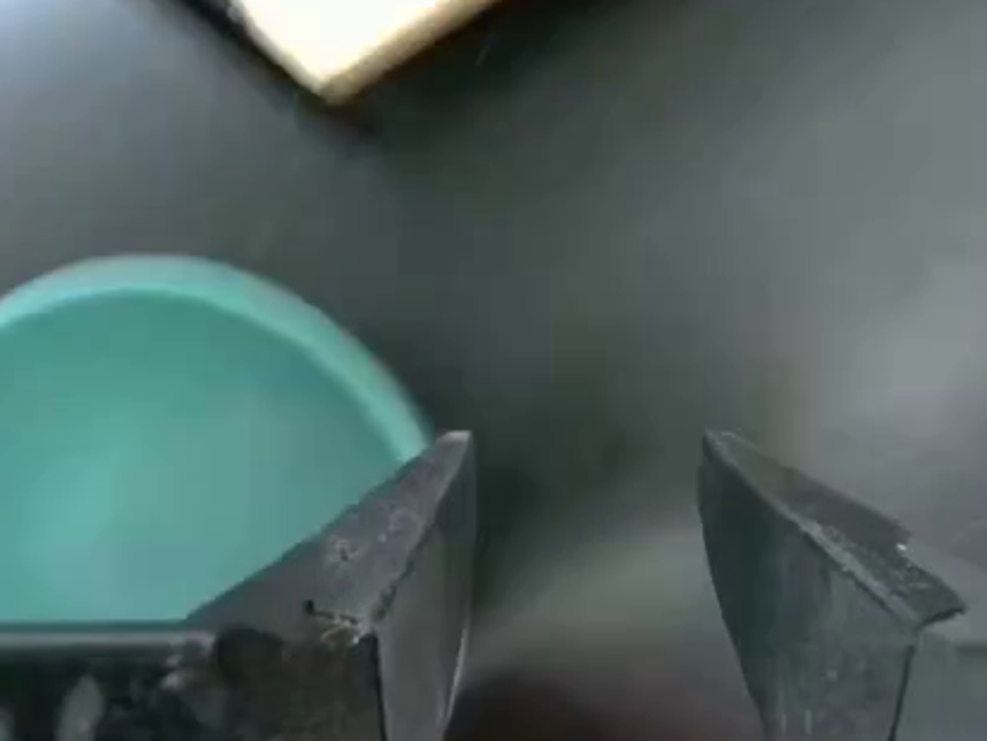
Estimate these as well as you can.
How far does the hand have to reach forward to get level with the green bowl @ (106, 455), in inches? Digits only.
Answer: 3.6
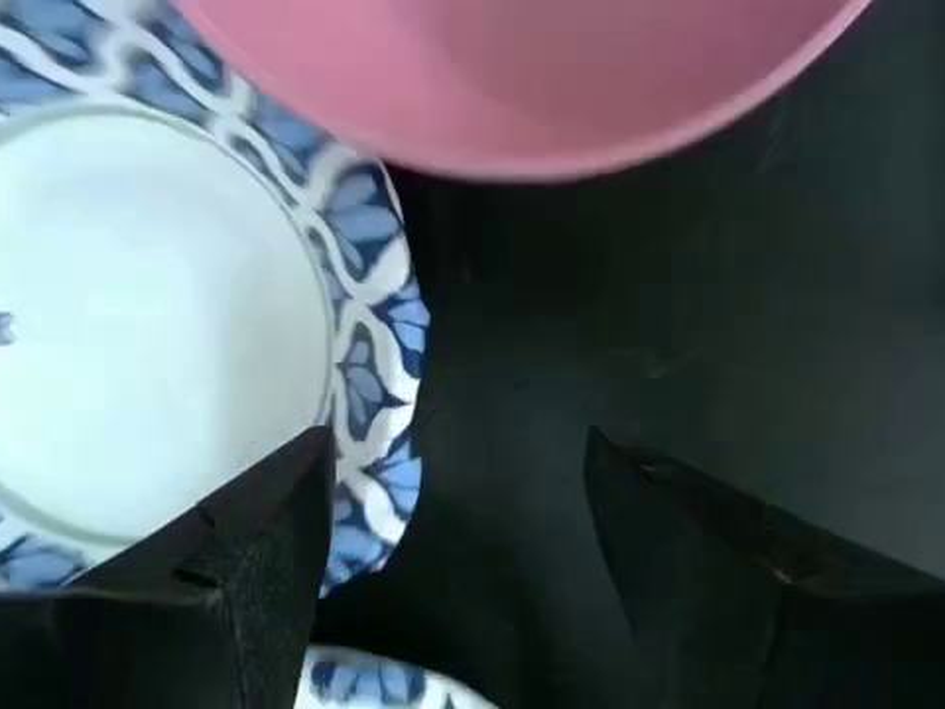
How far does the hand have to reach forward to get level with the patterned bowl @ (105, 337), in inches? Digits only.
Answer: 3.3
